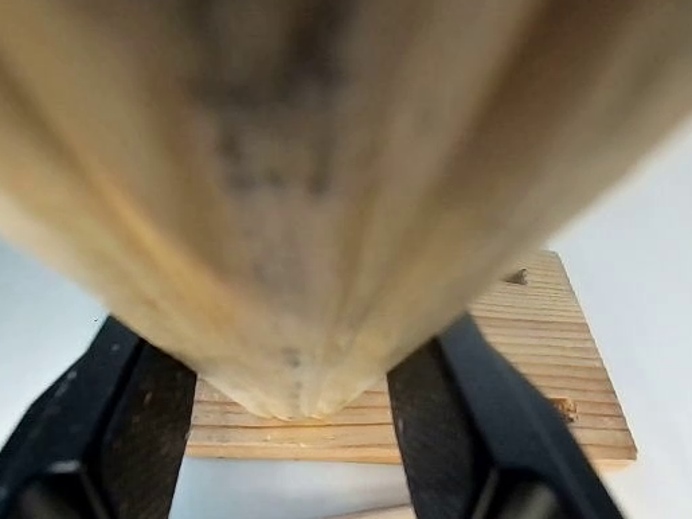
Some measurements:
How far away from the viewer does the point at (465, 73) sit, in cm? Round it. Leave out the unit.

4

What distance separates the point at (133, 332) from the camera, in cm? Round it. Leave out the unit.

6

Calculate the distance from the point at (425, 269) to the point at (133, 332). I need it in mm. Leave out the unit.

46

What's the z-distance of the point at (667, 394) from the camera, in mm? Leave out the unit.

279

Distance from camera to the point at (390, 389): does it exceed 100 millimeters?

No.

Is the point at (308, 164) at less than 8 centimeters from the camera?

Yes.

